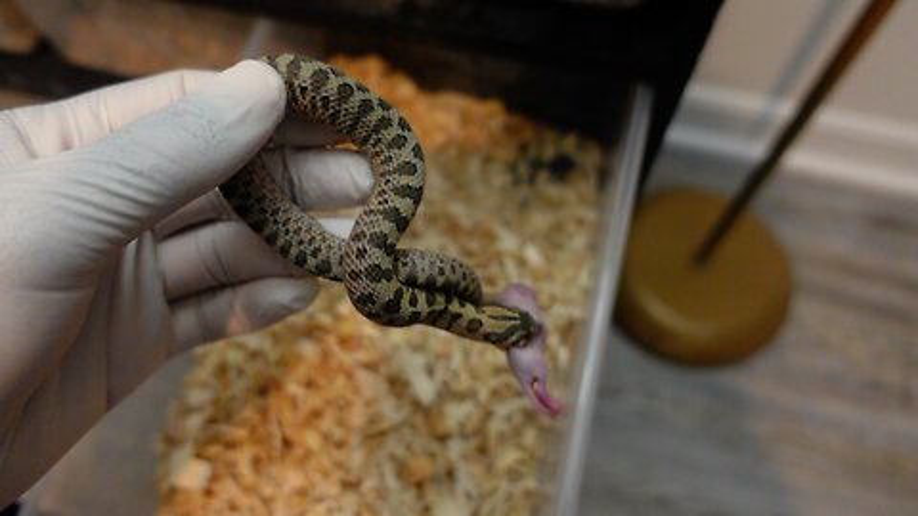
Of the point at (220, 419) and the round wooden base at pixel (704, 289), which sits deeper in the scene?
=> the round wooden base at pixel (704, 289)
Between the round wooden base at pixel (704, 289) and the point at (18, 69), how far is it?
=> approximately 3.1ft
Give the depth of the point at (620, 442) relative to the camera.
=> approximately 5.2ft
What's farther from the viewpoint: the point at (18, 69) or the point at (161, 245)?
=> the point at (18, 69)
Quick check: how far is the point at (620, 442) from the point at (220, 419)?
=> approximately 1.8ft
